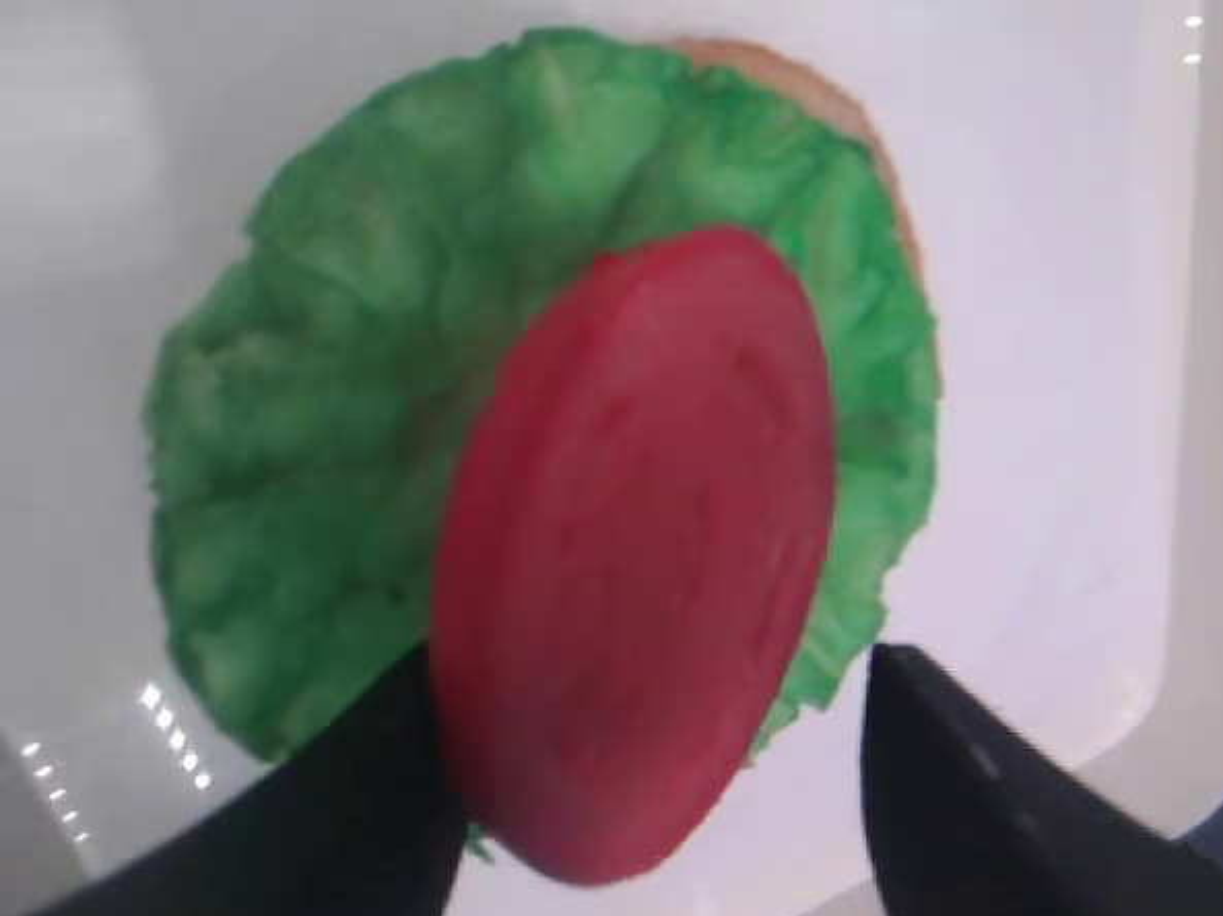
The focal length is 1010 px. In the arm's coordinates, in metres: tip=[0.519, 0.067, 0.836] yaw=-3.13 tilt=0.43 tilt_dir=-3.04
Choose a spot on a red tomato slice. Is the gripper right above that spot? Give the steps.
Red tomato slice: pixel (642, 547)
Spot straight below the gripper: (670, 681)
Gap right in the image ≈ -0.005 m
Gap up in the image ≈ 0.019 m
Image right, in the arm's axes = (cos(yaw), sin(yaw)) = (cos(-3.13), sin(-3.13)) = (-1.000, -0.012)
Image up, in the arm's axes = (-sin(yaw), cos(yaw)) = (0.012, -1.000)
Move = gap right * image right + gap up * image up = -0.005 * (-1.000, -0.012) + 0.019 * (0.012, -1.000) = (0.005, -0.019) m
Goal = tip + move = (0.519, 0.067) + (0.005, -0.019) = (0.524, 0.048) m
Length of the move = sqrt(0.005^2 + (-0.019)^2) = 0.01965 m
Lined up (within 0.02 m)? 0.01965 < 0.02, so yes
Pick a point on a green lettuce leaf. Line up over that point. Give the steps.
Green lettuce leaf: pixel (331, 413)
Spot straight below the gripper: (670, 681)
Gap right in the image ≈ -0.032 m
Gap up in the image ≈ 0.029 m
Image right, in the arm's axes = (cos(yaw), sin(yaw)) = (cos(-3.13), sin(-3.13)) = (-1.000, -0.012)
Image up, in the arm's axes = (-sin(yaw), cos(yaw)) = (0.012, -1.000)
Move = gap right * image right + gap up * image up = -0.032 * (-1.000, -0.012) + 0.029 * (0.012, -1.000) = (0.032, -0.029) m
Goal = tip + move = (0.519, 0.067) + (0.032, -0.029) = (0.551, 0.038) m
Length of the move = sqrt(0.032^2 + (-0.029)^2) = 0.043 m
Lined up before moving (within 0.02 m)? 0.043 >= 0.02, so no
